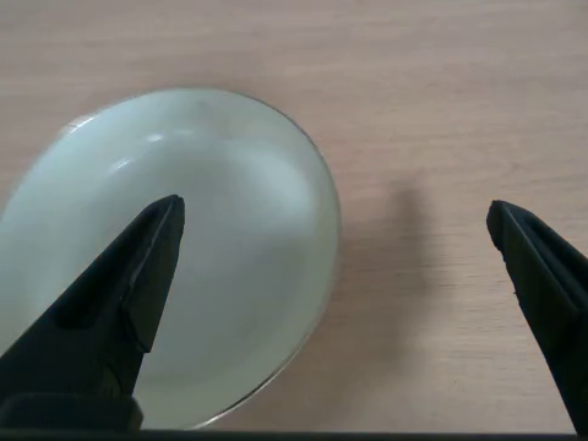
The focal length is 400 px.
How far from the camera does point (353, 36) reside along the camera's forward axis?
0.232 metres

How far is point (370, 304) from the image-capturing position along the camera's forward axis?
0.518 ft

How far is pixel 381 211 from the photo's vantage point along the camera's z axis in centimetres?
17.6

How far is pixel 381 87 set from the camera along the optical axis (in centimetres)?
21.0

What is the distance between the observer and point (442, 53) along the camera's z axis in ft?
0.720

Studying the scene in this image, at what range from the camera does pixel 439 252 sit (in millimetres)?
165

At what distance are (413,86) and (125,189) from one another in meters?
0.153

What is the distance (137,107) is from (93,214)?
2.08 inches

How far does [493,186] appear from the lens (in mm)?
177

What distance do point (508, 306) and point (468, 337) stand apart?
21mm

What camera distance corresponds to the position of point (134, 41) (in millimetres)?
246

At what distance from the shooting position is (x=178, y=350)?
0.156 m

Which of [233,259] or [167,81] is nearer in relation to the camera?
[233,259]

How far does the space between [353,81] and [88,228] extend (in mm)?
150

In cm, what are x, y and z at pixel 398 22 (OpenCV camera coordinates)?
(6.2, -11.7, 23.5)

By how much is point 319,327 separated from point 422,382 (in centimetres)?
4.2

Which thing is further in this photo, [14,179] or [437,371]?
[14,179]

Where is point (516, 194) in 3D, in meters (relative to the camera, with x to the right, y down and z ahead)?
(0.099, -0.012, 0.174)

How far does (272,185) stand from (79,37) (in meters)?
0.172

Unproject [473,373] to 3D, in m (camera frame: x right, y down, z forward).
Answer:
(0.065, 0.055, 0.142)
